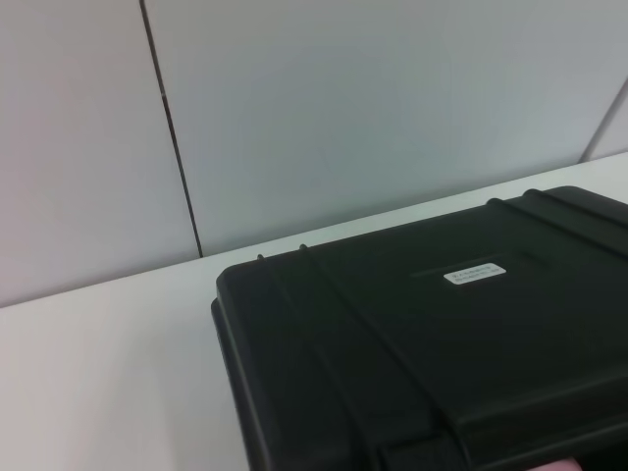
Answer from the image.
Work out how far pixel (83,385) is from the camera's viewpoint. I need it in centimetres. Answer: Its depth is about 52.2 cm.
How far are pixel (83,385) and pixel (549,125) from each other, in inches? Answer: Around 22.6 in, point to point.
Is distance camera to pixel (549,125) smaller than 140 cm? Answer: Yes.
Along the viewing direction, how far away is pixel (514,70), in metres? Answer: Roughly 0.618 m from the viewpoint.
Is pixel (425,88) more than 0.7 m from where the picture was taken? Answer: No.
